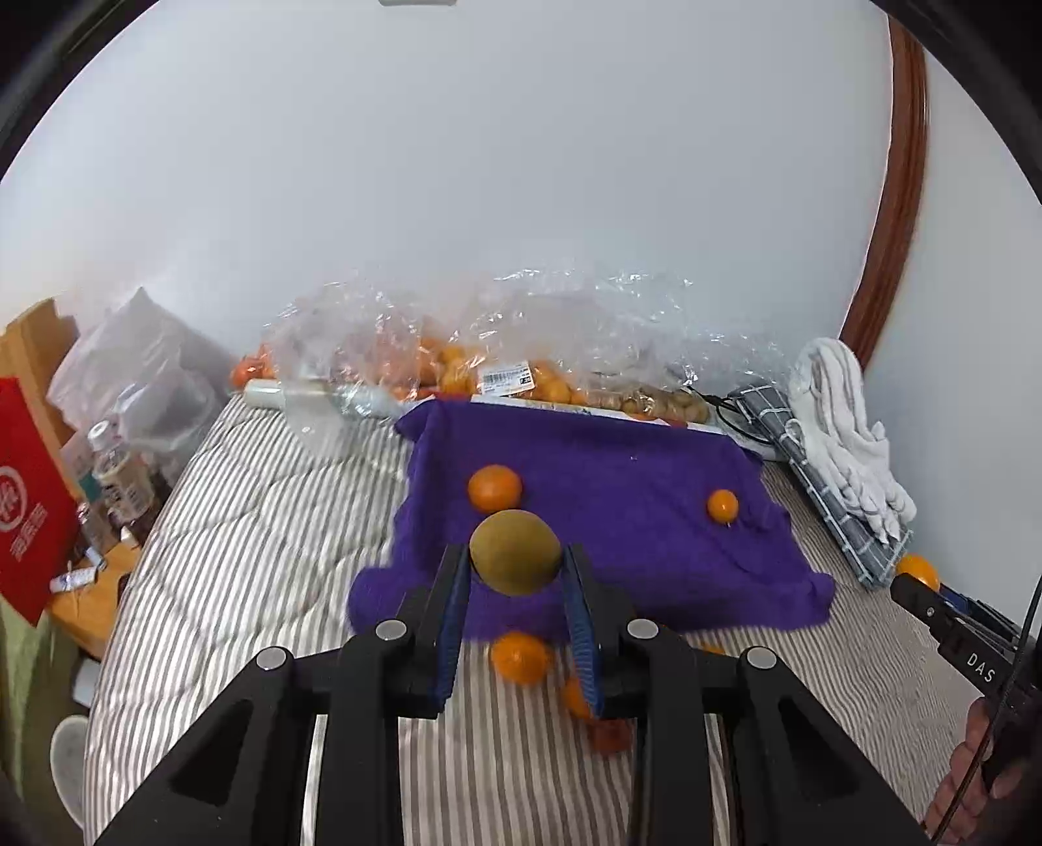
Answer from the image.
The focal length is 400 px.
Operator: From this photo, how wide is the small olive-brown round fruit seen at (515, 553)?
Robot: Roughly 2.5 centimetres.
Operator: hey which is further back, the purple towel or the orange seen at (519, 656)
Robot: The purple towel.
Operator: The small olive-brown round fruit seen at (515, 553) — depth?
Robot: Roughly 11.2 centimetres.
